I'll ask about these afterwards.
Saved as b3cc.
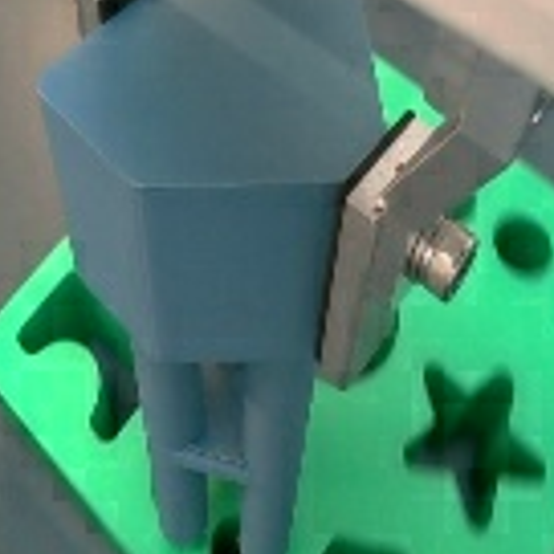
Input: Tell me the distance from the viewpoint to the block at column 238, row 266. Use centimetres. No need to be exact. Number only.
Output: 13
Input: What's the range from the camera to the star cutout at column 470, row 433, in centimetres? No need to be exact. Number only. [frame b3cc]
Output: 31
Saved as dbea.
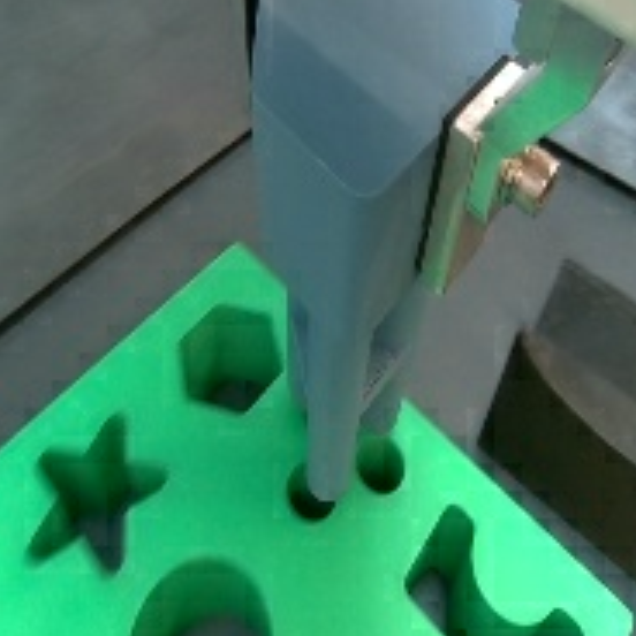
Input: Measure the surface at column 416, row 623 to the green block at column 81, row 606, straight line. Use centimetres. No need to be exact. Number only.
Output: 12
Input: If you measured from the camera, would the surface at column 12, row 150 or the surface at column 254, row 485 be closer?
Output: surface at column 254, row 485
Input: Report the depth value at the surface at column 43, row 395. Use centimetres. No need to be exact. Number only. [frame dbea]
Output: 31
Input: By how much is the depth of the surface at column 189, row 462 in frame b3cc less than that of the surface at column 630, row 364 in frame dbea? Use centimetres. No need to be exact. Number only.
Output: 12
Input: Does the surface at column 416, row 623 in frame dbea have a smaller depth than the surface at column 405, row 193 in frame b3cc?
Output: No.
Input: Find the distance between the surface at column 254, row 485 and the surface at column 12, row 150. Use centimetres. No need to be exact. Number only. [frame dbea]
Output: 22
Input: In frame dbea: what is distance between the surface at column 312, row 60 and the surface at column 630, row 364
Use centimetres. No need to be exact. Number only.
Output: 27
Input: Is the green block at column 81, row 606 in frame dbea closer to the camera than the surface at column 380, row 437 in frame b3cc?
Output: Yes.
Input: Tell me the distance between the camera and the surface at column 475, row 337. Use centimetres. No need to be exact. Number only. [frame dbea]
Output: 34
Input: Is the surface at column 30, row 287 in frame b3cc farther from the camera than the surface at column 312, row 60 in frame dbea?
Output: Yes.
